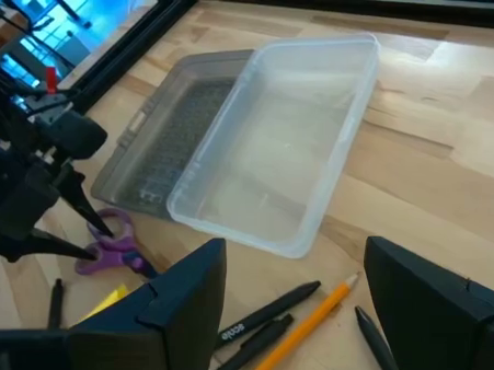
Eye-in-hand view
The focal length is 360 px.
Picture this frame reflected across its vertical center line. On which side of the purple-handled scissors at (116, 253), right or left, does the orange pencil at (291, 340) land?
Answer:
left
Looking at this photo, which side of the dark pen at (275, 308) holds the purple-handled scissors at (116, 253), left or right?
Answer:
left
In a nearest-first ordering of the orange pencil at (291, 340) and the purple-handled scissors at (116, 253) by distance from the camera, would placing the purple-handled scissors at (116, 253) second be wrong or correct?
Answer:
correct
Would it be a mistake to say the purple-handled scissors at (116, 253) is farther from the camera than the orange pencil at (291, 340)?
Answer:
no
